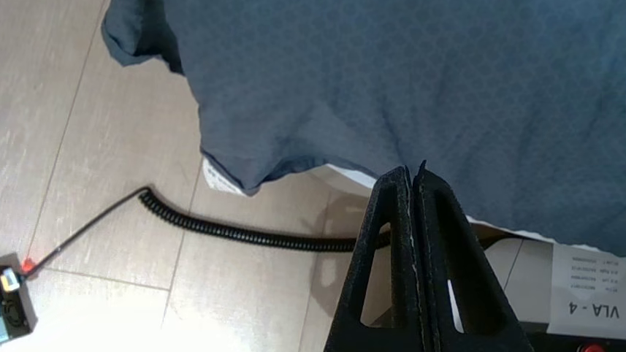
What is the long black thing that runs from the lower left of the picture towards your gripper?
It is a black cable, coiled along much of its length.

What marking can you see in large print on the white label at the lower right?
The label reads "VLA-4", printed upside down from this view.

Give me the range from the camera to the wooden floor at column 46, row 151. In centimetres, please.
Roughly 72.0 cm from the viewpoint.

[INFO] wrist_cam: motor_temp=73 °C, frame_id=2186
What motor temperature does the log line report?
73 °C

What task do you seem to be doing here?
Probably handling or folding a cloth

If I'm looking through this camera, how far away is the surface at column 314, row 237? In centimetres, please.
Looks like 73.7 cm.

